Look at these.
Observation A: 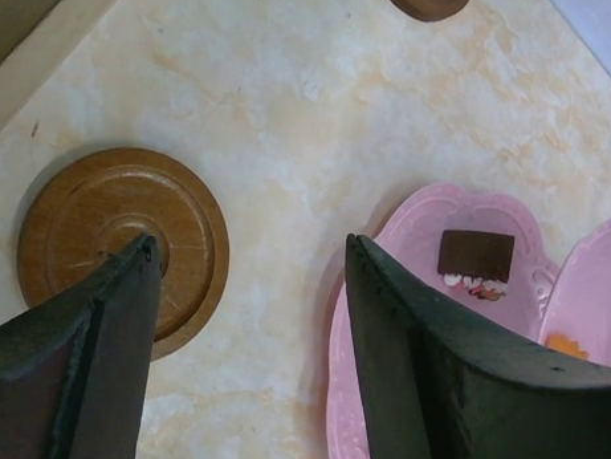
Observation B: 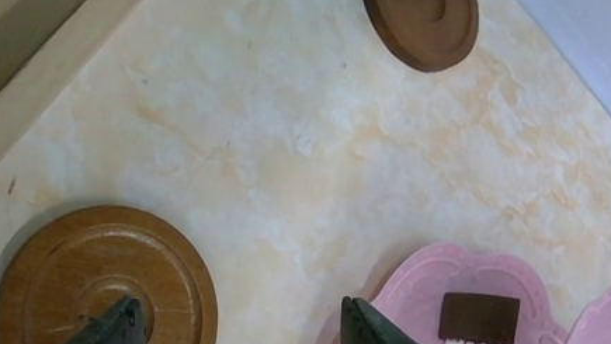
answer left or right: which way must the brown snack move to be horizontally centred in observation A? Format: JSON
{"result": "left"}

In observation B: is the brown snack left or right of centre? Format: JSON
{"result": "right"}

